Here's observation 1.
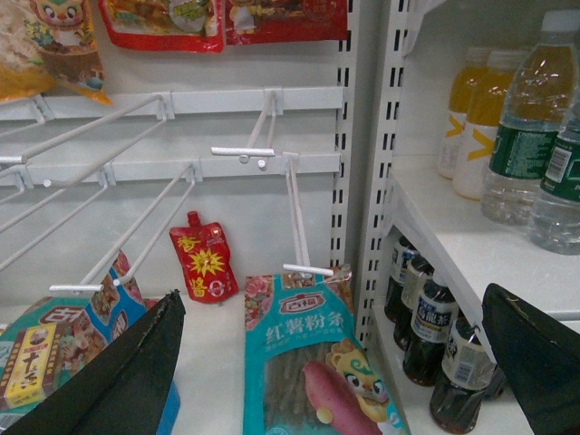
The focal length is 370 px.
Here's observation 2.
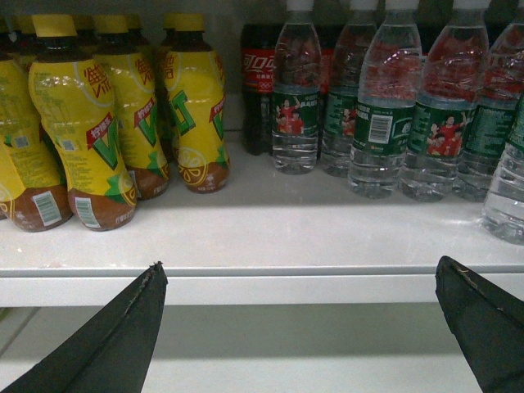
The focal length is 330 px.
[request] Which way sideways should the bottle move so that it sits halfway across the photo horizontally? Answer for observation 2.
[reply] right
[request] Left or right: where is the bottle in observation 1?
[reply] right
